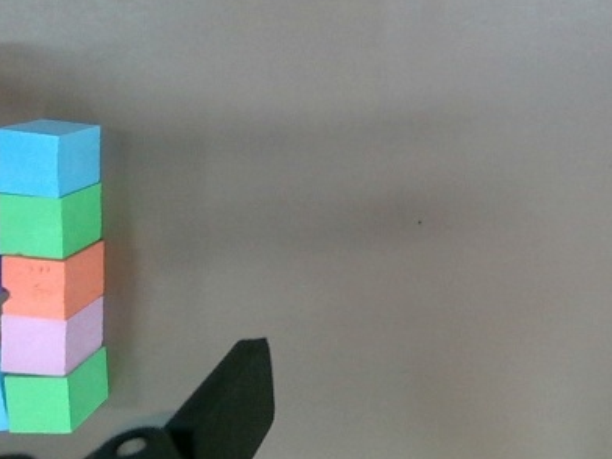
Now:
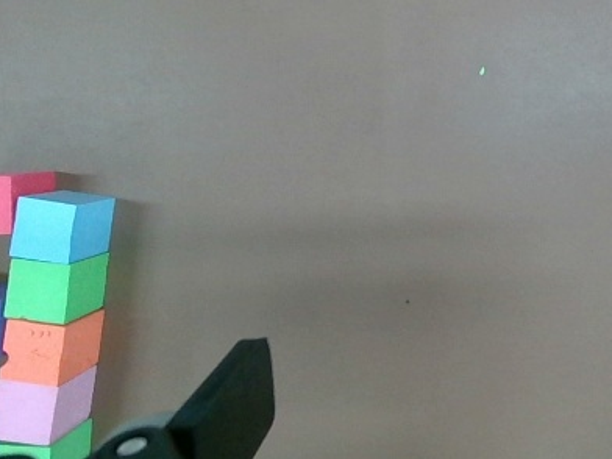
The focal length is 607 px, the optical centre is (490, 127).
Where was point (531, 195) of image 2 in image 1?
[547, 109]
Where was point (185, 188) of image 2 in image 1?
[174, 111]
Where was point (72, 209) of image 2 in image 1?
[55, 141]
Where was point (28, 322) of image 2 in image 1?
[25, 258]
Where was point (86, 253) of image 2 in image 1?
[76, 185]
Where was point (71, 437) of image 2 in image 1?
[86, 366]
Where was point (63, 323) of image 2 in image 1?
[61, 258]
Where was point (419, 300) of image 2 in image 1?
[431, 220]
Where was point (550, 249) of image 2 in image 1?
[567, 164]
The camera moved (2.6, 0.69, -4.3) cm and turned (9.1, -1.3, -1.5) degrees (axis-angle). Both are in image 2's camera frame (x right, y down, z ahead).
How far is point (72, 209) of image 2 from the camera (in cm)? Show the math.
Match in image 1: (55, 141)
Lens distortion: too large to triangulate
Depth by eye ~ 58.2 cm
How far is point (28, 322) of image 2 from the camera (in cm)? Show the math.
Match in image 1: (25, 258)
Lens distortion: too large to triangulate
Depth by eye ~ 57.9 cm
